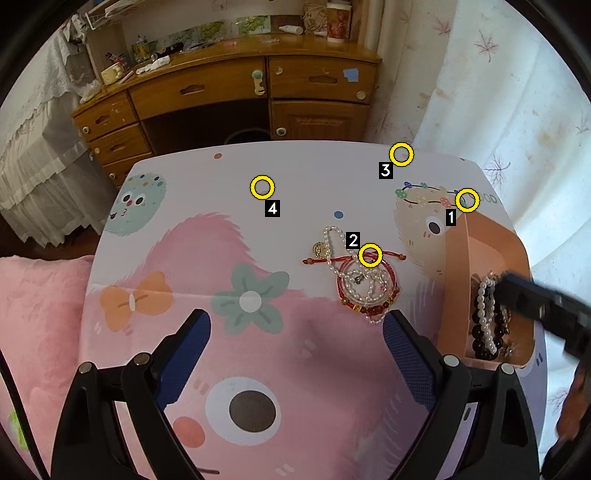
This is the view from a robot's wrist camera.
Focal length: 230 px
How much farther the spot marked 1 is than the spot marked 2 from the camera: 49 millimetres.
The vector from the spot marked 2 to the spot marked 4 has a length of 153 millimetres.
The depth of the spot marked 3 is 318 millimetres.
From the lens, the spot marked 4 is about 276 millimetres away.
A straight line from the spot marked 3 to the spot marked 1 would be 133 millimetres long.
